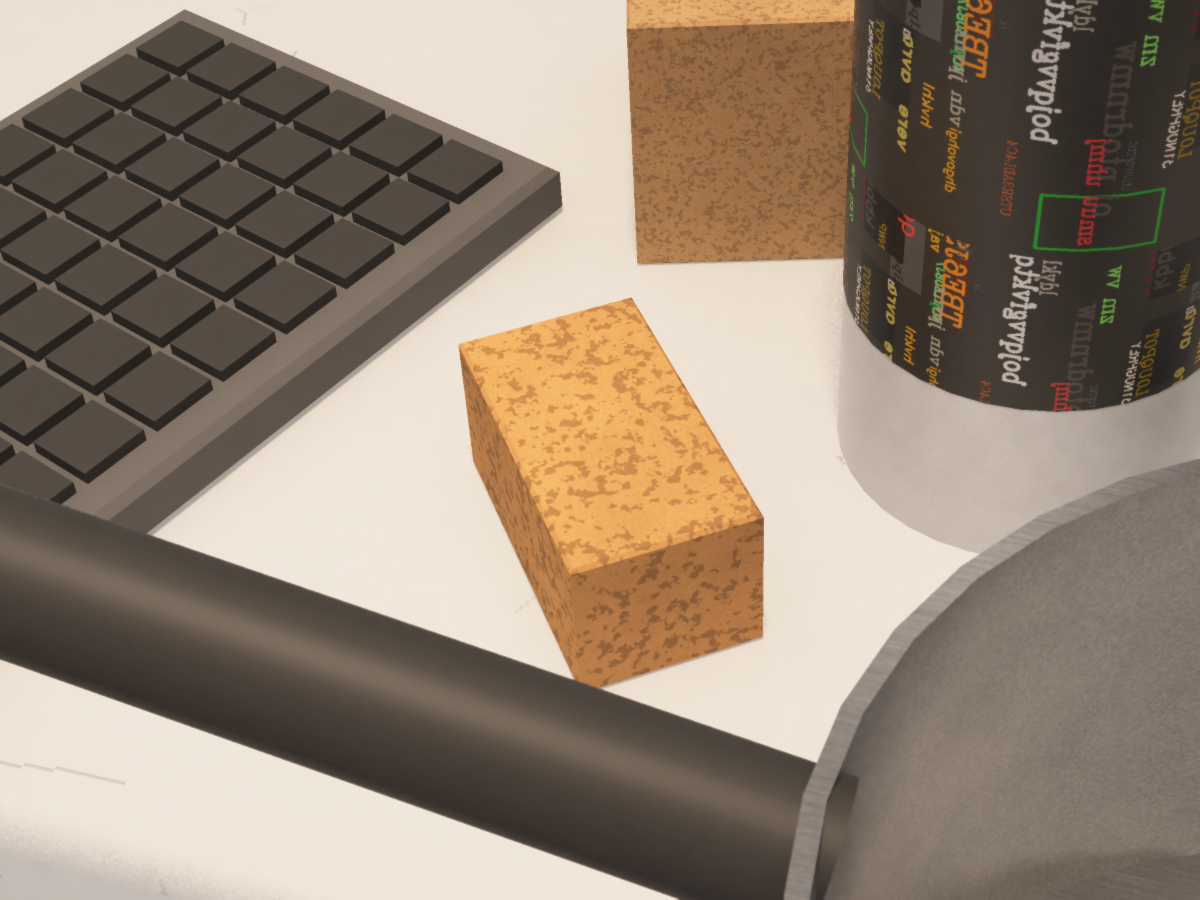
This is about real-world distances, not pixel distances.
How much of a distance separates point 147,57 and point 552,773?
0.328 metres

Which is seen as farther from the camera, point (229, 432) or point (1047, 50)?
point (229, 432)

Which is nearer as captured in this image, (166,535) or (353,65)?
(166,535)

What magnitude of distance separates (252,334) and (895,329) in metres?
0.143

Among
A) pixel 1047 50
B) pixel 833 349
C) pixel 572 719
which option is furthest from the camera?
pixel 833 349

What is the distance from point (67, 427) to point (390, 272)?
0.081 m

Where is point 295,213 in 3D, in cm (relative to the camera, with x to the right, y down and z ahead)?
(-7.0, -5.5, 46.9)

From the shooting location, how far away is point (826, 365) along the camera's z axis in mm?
447

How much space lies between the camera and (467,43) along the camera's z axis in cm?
55.0

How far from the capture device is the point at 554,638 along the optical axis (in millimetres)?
394

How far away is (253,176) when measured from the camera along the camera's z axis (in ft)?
1.577

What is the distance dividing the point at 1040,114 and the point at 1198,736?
10.4 centimetres

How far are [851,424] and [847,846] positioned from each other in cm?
16.0

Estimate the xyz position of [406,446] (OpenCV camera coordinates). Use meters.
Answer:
(-0.041, -0.001, 0.435)

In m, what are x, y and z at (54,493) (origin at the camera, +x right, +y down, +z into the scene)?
(-0.109, 0.009, 0.405)

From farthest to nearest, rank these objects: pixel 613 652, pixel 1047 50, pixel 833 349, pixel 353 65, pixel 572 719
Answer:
pixel 353 65, pixel 833 349, pixel 613 652, pixel 1047 50, pixel 572 719

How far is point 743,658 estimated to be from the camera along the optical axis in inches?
15.26

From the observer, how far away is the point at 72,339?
1.444ft

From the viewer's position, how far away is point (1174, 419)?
38.6 centimetres

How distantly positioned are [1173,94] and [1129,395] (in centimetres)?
6.6

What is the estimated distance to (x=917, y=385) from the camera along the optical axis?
38.5cm

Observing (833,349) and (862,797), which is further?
(833,349)

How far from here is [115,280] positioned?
0.454 meters
